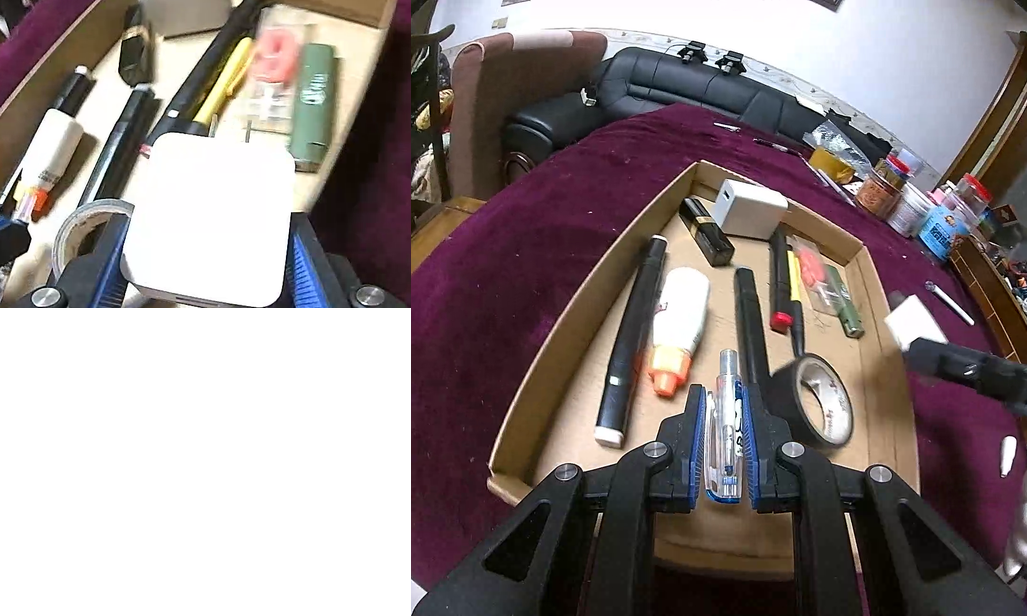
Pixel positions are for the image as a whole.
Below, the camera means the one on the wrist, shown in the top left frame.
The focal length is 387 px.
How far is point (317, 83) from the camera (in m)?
0.203
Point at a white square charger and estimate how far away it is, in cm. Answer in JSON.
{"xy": [210, 228], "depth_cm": 10.4}
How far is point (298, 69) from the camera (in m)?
0.216
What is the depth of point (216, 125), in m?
0.219
